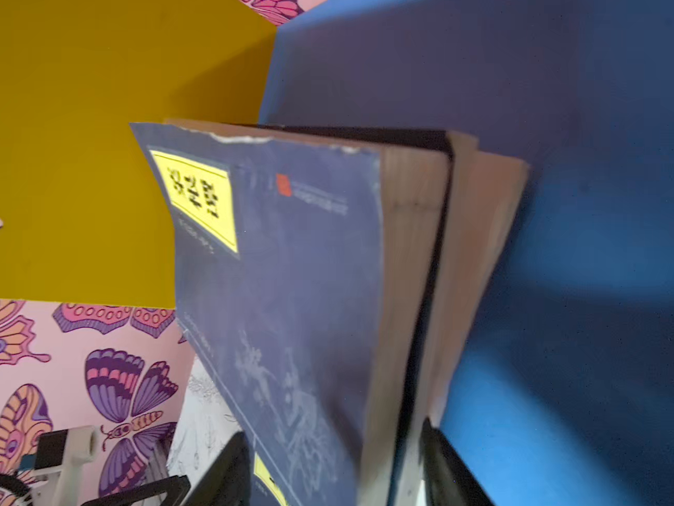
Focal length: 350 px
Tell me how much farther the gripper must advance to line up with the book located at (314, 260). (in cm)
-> 2.0 centimeters
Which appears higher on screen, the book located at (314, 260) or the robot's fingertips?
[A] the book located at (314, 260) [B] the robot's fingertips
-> A
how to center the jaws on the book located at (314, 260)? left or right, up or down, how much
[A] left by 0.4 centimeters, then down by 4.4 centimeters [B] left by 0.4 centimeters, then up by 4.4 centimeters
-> B
